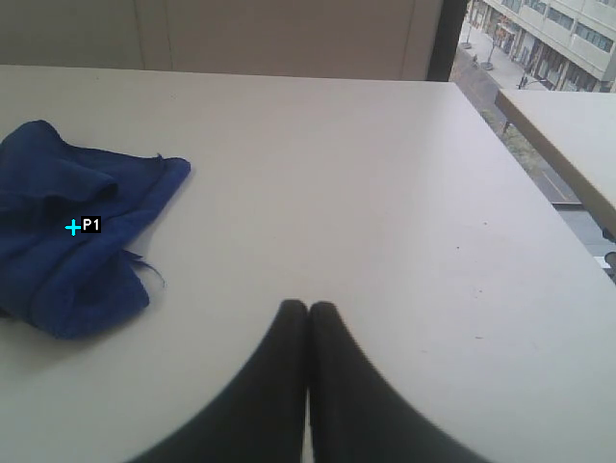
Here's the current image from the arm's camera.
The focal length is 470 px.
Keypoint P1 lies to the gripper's left.
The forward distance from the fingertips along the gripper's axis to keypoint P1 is 0.253 metres.
